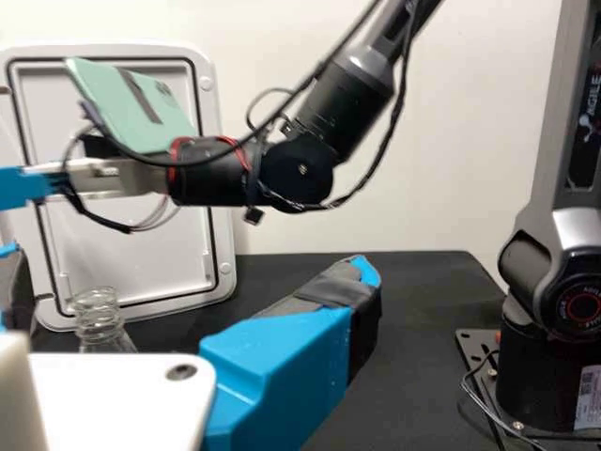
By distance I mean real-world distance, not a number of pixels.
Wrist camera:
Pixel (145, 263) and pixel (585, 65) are 52.6 cm apart.
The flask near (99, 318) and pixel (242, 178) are 17.5 cm apart.
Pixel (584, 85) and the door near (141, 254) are 51.8 cm apart.
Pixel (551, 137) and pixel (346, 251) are 50.4 cm apart.
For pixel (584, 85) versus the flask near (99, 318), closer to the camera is pixel (584, 85).
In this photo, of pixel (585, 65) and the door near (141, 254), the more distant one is the door near (141, 254).
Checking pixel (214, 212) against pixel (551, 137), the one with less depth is pixel (551, 137).
